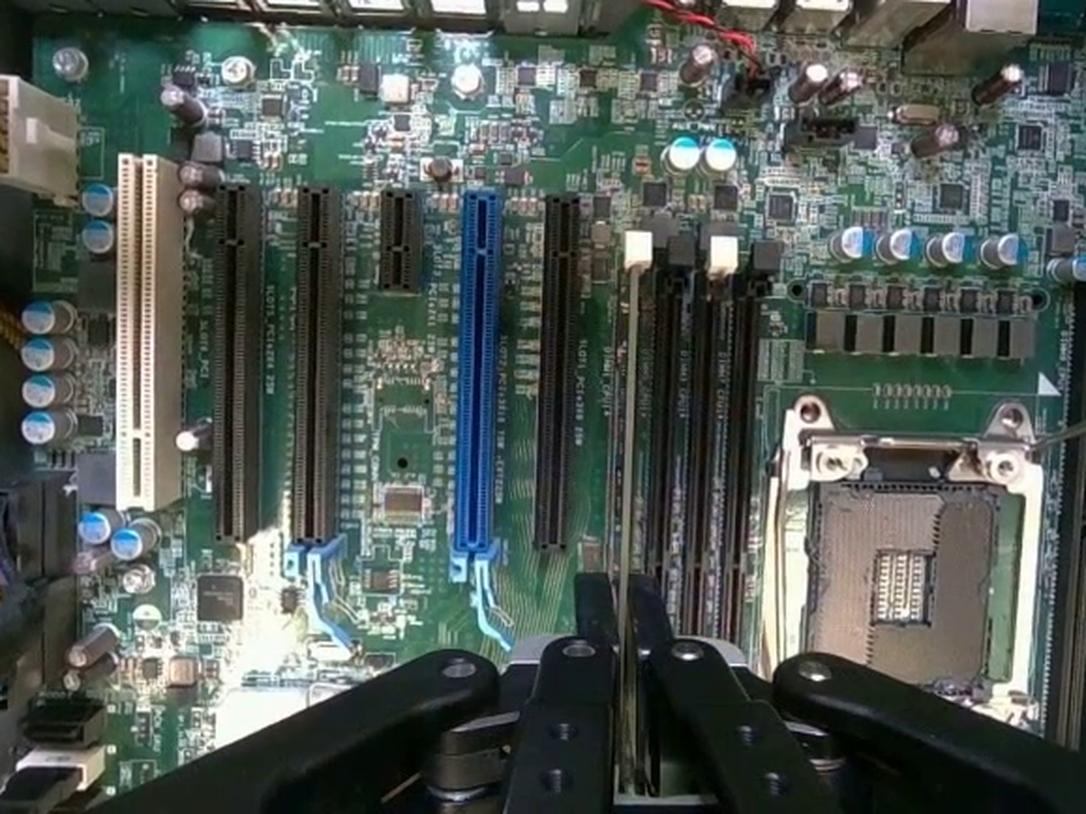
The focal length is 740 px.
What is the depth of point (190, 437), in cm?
18.1
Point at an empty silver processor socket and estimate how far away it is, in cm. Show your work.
Position in the image: (910, 563)
Endpoints: (763, 523), (1037, 555)
Size in pixels = √((1037 - 763)² + (555 - 523)²) = 276 px
Actual size ≈ 7.8 cm
Depth = focal length × actual size / size in pixels = 740 × 7.8 / 276 = 20.9 cm
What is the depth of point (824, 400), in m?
0.197
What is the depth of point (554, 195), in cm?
18.2
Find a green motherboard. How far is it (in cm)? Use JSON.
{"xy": [411, 421], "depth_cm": 19.5}
